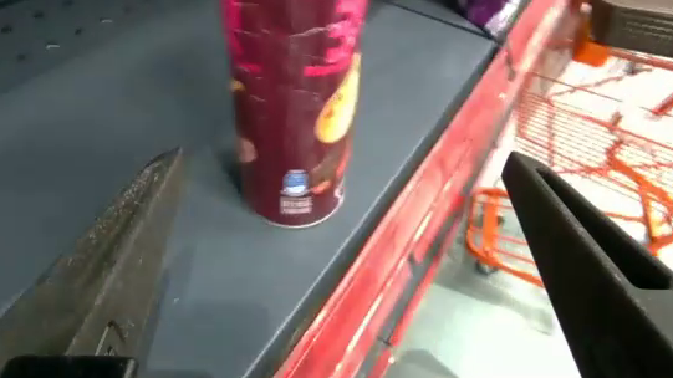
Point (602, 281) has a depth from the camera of 0.087 m.
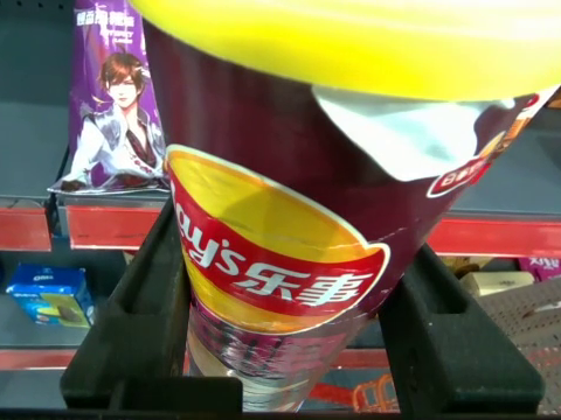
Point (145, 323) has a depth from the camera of 0.076 m.
